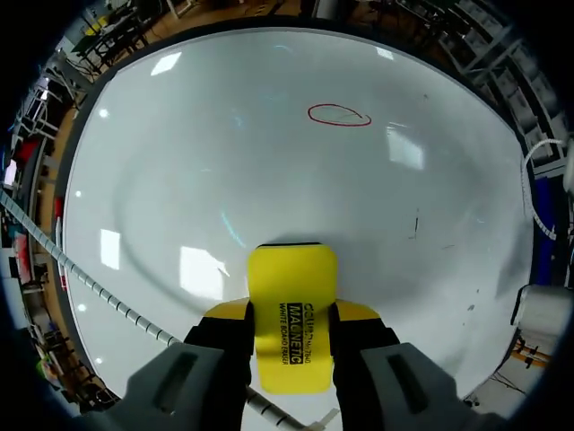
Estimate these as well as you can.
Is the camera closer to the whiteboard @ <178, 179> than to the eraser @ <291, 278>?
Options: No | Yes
No
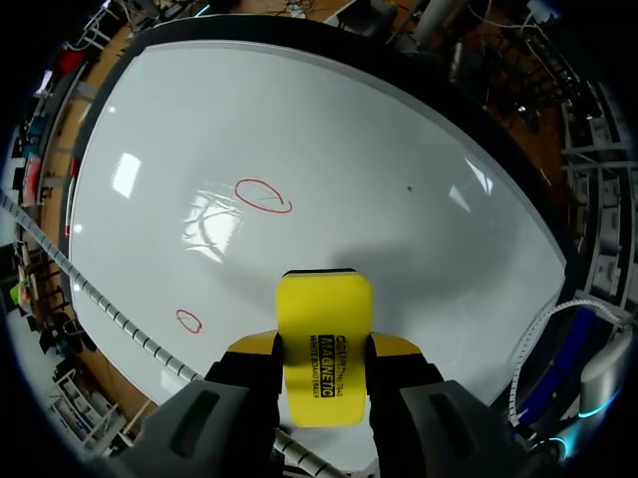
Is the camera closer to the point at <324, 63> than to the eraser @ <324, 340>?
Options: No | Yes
No
